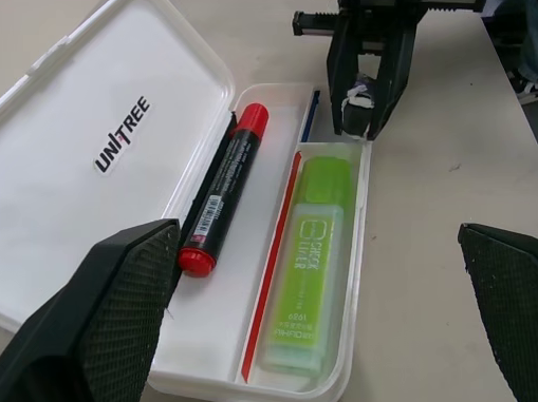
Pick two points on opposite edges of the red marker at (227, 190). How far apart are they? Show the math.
Actual size ≈ 1.6 cm
Edges: (211, 185), (240, 195)
Apparent size = √((240 − 211)² + (195 − 185)²) = 31 px
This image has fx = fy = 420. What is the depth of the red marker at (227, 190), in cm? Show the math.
Depth = focal length × actual size / apparent size = 420 × 1.6 / 31 = 21.7 cm
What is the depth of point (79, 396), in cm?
6.0
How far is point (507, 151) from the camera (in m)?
0.225
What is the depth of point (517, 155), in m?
0.222
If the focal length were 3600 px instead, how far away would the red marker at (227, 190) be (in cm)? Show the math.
Depth = focal length × actual size / apparent size = 3600 × 1.6 / 31 = 185.8 cm
